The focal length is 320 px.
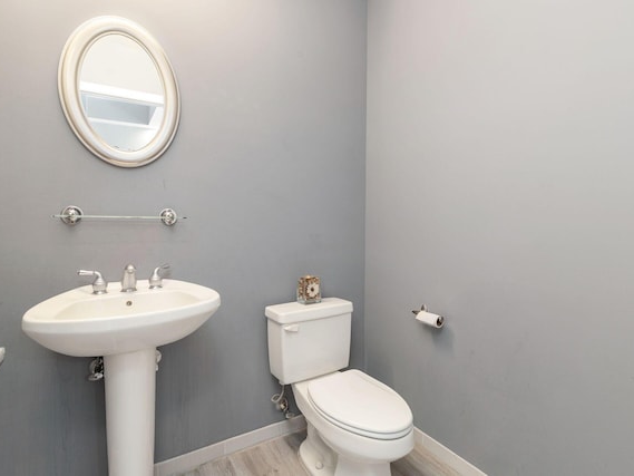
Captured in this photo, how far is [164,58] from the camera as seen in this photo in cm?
134

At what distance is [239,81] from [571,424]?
1889 millimetres

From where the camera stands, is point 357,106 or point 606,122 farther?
point 357,106

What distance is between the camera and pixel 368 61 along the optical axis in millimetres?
1933

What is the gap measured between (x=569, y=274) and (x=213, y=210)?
1405 mm

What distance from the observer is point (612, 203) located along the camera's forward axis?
1.02m

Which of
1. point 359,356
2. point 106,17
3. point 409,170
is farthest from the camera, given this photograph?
point 359,356

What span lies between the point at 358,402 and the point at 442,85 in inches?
56.8

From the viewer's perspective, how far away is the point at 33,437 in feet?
3.77

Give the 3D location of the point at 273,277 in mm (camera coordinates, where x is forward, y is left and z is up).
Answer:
(1665, 227, -203)

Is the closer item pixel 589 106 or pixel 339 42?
pixel 589 106

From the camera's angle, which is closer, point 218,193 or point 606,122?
point 606,122

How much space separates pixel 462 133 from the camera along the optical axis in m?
1.44

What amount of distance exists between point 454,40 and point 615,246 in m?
1.05

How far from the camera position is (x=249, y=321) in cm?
160

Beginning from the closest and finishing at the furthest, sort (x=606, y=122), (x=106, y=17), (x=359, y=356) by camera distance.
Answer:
(x=606, y=122)
(x=106, y=17)
(x=359, y=356)

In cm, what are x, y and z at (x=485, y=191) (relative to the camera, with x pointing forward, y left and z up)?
(136, -69, 19)

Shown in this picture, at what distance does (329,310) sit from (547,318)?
878 millimetres

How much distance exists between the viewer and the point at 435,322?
4.86ft

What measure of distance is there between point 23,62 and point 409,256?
1774 millimetres

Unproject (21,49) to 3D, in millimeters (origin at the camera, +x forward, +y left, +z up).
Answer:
(1099, 1039, 662)

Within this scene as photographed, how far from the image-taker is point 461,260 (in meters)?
1.45

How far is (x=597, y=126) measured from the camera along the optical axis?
3.45ft
